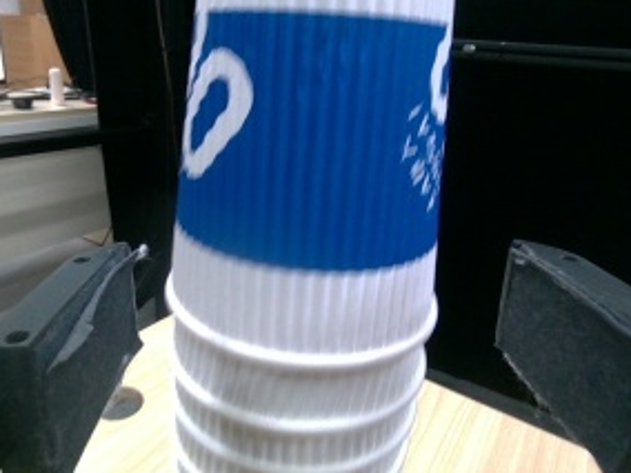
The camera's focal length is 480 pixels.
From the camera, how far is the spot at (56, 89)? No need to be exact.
163 cm from the camera.

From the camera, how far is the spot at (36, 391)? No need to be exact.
6 cm from the camera.

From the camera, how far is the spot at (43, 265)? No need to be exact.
170 cm from the camera.

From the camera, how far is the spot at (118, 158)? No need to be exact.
136 cm from the camera.

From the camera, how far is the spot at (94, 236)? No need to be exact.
187 cm from the camera.

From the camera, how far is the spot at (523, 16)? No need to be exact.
105 cm from the camera.

